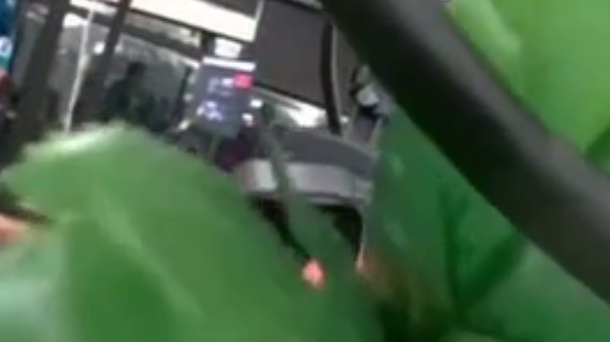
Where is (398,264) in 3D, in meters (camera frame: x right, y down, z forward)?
(0.009, 0.009, 0.071)

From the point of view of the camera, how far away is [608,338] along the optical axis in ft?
0.212

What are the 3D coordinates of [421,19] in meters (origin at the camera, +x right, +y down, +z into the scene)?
(0.009, -0.012, 0.062)

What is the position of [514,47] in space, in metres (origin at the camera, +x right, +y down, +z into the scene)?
(0.018, -0.011, 0.067)

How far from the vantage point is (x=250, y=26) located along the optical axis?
386.2 centimetres

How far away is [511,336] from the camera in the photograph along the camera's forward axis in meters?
0.067

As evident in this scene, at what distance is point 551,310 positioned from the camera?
0.215 feet

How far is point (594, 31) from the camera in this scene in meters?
0.066

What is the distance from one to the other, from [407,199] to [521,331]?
0.016 m

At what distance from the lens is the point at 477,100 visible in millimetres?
61

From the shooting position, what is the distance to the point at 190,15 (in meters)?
3.817

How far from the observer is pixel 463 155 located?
0.061m

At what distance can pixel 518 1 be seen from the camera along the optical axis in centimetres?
6.8
